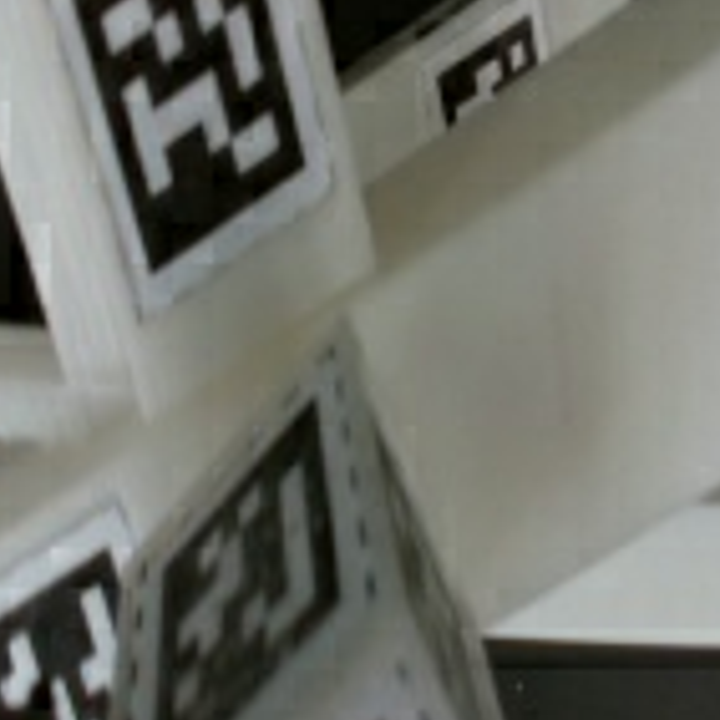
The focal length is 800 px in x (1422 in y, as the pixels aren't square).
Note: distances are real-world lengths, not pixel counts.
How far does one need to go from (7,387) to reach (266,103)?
0.04 m

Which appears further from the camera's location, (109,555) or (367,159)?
(367,159)

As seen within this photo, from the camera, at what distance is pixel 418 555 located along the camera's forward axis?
72 mm

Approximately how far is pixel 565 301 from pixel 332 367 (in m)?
0.03

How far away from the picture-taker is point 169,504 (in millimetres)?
95

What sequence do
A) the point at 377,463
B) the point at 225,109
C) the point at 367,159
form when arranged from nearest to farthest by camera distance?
the point at 377,463, the point at 225,109, the point at 367,159

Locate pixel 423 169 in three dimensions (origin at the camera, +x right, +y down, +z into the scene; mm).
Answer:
(9, -15, 109)

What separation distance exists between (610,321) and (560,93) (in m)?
0.02

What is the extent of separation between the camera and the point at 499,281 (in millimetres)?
93

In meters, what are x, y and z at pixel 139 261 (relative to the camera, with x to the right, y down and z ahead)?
(-0.025, -0.006, 0.091)

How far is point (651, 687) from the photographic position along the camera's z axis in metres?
0.23

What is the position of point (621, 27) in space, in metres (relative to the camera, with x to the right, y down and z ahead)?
(0.036, -0.025, 0.110)

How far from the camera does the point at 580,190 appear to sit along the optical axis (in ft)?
0.30

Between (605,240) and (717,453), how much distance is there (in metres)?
0.02

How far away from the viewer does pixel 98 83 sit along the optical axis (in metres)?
0.09

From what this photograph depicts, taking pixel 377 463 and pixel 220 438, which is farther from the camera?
pixel 220 438

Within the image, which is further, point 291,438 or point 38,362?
point 38,362

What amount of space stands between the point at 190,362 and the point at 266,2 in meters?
0.03

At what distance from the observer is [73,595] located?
96 millimetres

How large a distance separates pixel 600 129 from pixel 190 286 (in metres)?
0.05

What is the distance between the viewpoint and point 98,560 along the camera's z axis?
9.6cm

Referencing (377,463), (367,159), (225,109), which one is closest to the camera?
(377,463)

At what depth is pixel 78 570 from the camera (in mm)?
96
